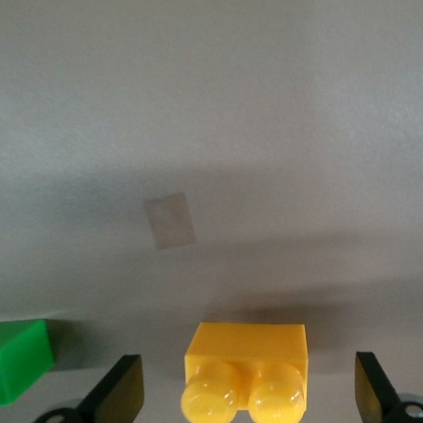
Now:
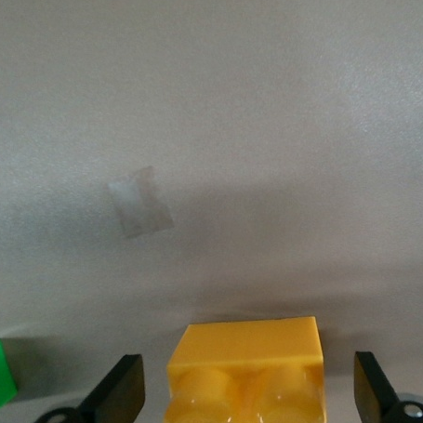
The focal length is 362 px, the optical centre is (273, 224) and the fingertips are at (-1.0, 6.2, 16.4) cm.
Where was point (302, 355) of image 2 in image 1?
[292, 357]
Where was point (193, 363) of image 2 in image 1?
[205, 355]
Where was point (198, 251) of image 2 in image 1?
[214, 264]
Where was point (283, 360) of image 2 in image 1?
[276, 359]
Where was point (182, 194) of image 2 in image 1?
[206, 217]
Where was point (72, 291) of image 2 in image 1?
[108, 286]
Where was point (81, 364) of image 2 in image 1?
[109, 346]
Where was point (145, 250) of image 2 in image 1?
[171, 259]
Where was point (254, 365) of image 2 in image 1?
[253, 361]
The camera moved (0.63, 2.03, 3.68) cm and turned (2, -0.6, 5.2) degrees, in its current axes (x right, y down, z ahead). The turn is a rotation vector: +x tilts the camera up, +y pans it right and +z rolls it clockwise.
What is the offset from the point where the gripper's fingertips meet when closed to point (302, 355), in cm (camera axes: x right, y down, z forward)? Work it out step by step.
Match in image 1: (292, 357)
Lens distortion: small, but there's too little parallax to triangulate reliably
Depth by eye ≈ 14.6 cm
Right of the camera = (x − centre x) × depth ÷ focal length = (302 − 273) × 14.6 ÷ 362 = 1.2 cm
Down from the camera = (y − centre y) × depth ÷ focal length = (355 − 224) × 14.6 ÷ 362 = 5.3 cm
From the fingertips = (right, down, depth) − fingertips = (1.2, 5.3, 14.6) − (-1.0, 6.2, 16.4) = (2.2, -0.9, -1.8) cm
Between the fingers? maybe
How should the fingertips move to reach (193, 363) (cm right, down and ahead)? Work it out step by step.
Match in image 1: (205, 355)
Lens distortion: small
Corrected for the turn = (205, 355) rotated by (-2, 0.6, -5.2) degrees = (221, 375)
Parallax in x = 221 − 193 = 28 px
Pixels from centre = 221 − 273 = -52 px
Depth = (focal length × move right − pixels from centre × move ahead) ÷ parallax = (362 × 0.63 − (-52) × 3.68) ÷ 28 = (228.06 − (-191.36)) ÷ 28 = 419.42 ÷ 28 = 15.0 cm
Right of the camera = (x − centre x) × depth ÷ focal length = (193 − 273) × 15.0 ÷ 362 = -3.3 cm
Down from the camera = (y − centre y) × depth ÷ focal length = (363 − 224) × 15.0 ÷ 362 = 5.8 cm
From the fingertips = (right, down, depth) − fingertips = (-3.3, 5.8, 15.0) − (-1.0, 6.2, 16.4) = (-2.3, -0.4, -1.4) cm
Between the fingers? maybe
